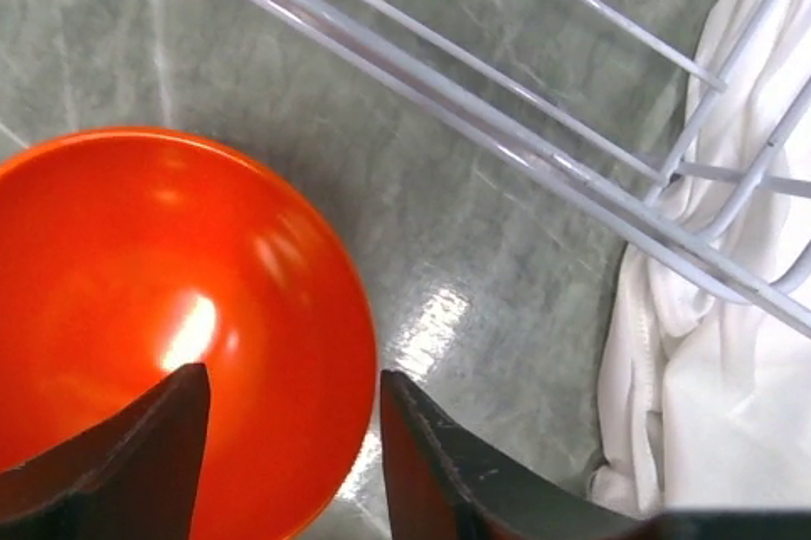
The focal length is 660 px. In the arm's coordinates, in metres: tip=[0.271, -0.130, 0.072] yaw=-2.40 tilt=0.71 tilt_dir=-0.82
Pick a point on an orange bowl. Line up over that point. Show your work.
Orange bowl: at (121, 254)
Where the gripper would land: (299, 349)
Gap right in the picture: about -0.049 m
Gap up in the picture: about 0.025 m
Picture right, in the arm's axes = (cos(yaw), sin(yaw)) = (cos(-2.40), sin(-2.40)) = (-0.737, -0.675)
Picture up, in the arm's axes = (-sin(yaw), cos(yaw)) = (0.675, -0.737)
Move = gap right * picture right + gap up * picture up = -0.049 * (-0.737, -0.675) + 0.025 * (0.675, -0.737) = (0.053, 0.015) m
Target = tip + move = (0.271, -0.130) + (0.053, 0.015) = (0.324, -0.115) m
Length of the move = sqrt(0.053^2 + 0.015^2) = 0.055 m
Lined up to begin with (within 0.02 m)? 0.055 >= 0.02, so no
